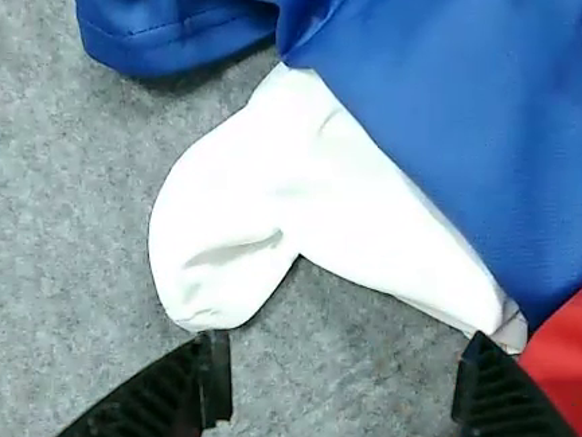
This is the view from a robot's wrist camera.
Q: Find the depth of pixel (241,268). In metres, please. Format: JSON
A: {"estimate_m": 0.225}
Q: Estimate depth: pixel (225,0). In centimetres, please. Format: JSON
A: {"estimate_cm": 23.1}
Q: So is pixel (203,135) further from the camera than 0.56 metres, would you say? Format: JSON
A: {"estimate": false}
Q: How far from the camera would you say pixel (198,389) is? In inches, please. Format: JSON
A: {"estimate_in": 4.5}
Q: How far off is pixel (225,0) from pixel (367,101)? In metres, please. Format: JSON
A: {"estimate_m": 0.068}
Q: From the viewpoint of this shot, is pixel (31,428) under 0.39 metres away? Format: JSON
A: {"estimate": true}
